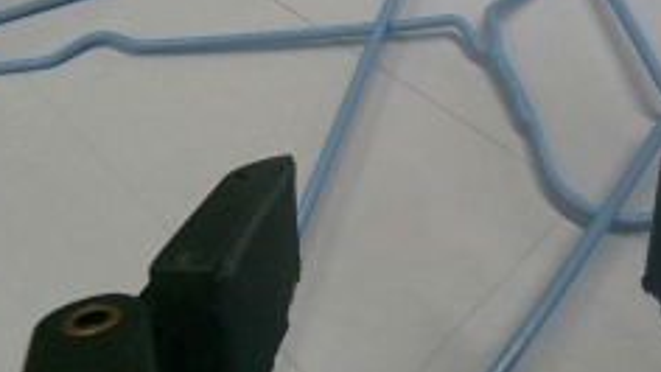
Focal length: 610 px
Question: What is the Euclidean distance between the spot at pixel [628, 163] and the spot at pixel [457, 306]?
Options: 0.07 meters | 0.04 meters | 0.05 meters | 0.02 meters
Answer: 0.07 meters

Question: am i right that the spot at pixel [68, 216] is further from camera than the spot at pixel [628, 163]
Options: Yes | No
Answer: Yes

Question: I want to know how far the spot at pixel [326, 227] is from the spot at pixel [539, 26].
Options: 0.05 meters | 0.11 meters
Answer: 0.11 meters

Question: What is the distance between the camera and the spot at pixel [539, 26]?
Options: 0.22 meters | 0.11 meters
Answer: 0.22 meters

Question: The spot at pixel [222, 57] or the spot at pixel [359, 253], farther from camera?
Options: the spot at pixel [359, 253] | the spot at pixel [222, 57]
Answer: the spot at pixel [222, 57]

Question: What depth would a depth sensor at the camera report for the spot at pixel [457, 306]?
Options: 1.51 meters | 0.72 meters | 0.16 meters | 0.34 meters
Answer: 0.16 meters

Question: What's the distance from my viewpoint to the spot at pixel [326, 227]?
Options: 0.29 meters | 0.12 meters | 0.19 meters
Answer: 0.19 meters

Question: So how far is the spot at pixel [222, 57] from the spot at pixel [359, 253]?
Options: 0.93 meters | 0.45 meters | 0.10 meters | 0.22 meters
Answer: 0.10 meters

